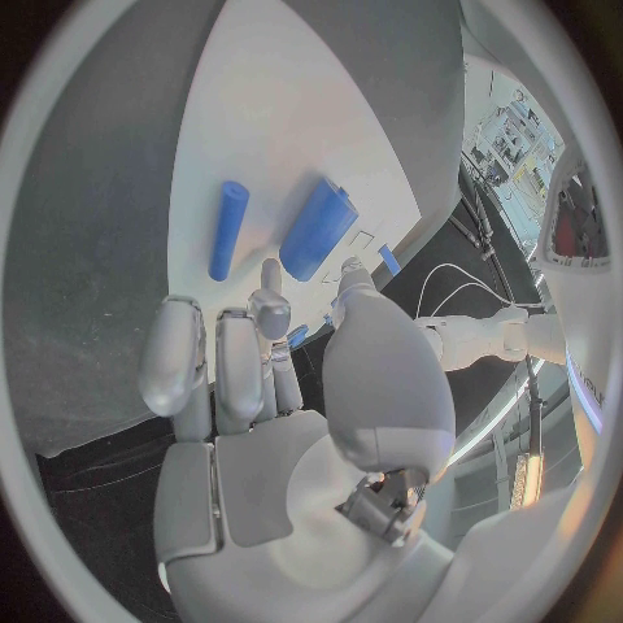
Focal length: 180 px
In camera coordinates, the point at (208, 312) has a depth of 145 millimeters.
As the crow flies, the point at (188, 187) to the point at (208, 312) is 98 millimeters.
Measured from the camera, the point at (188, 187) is 65 millimeters away.
